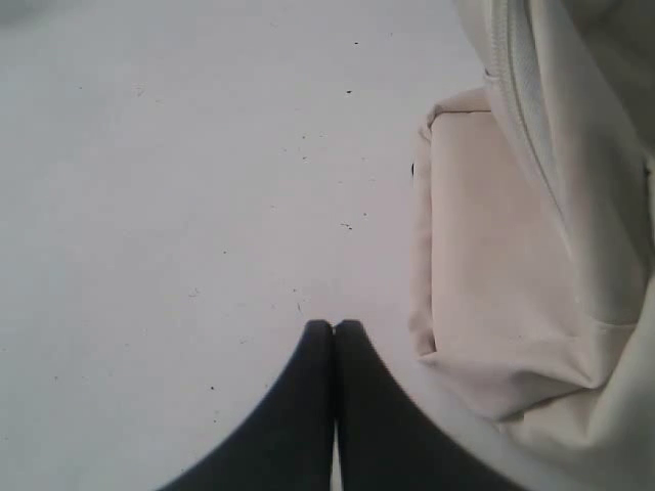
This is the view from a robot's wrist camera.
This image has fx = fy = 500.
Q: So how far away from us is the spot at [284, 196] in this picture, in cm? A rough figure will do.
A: About 34 cm.
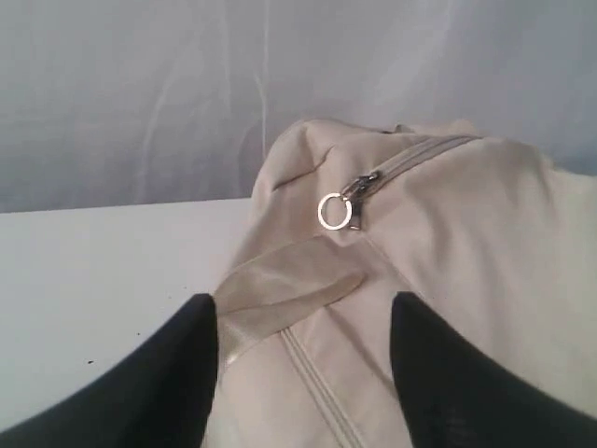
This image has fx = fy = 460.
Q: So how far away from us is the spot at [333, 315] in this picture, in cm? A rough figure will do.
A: About 33 cm.
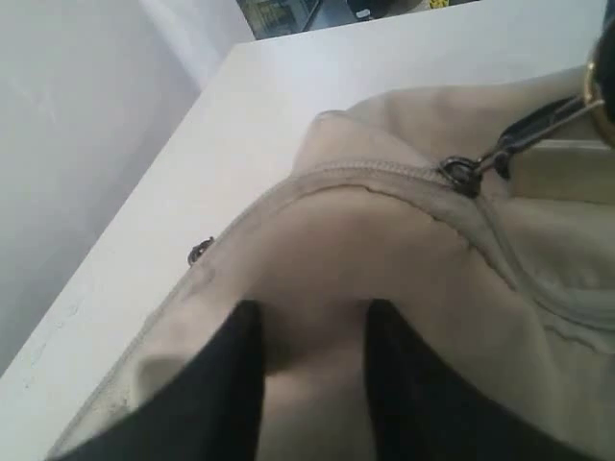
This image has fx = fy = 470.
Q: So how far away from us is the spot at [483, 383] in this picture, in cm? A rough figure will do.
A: About 11 cm.
